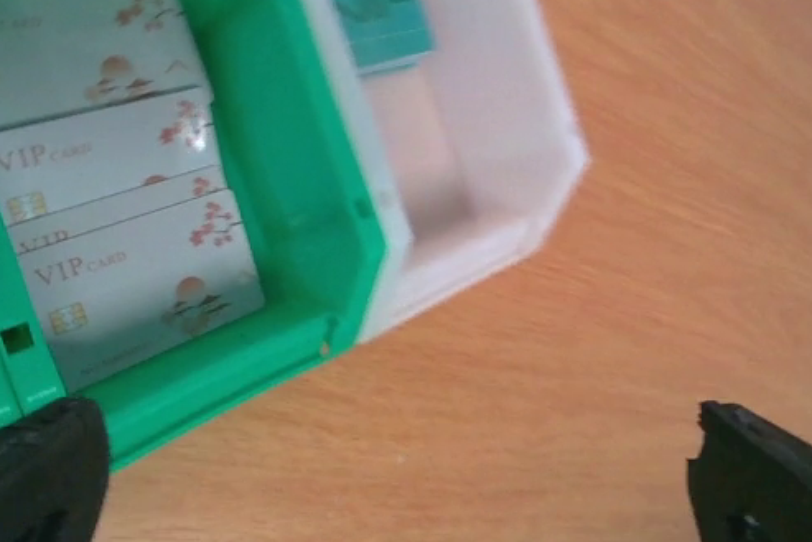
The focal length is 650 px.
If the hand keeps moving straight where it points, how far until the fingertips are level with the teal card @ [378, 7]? approximately 9.8 inches
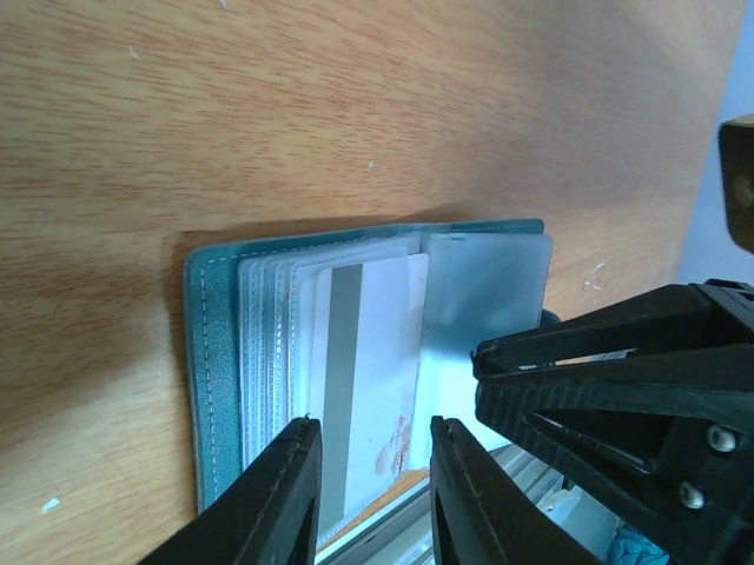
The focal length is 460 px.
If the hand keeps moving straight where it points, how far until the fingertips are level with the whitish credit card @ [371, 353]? approximately 1.9 inches
